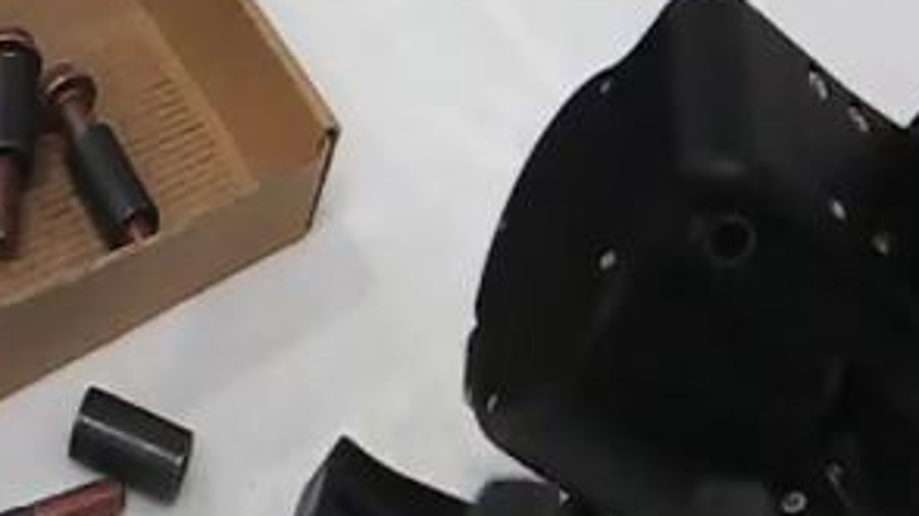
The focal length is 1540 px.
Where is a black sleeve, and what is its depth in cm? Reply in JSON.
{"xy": [132, 448], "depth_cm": 40.3}
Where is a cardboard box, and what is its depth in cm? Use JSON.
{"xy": [251, 98], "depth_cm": 49.5}
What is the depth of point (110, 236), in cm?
45.8
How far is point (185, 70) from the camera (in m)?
0.52
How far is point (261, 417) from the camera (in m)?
0.44
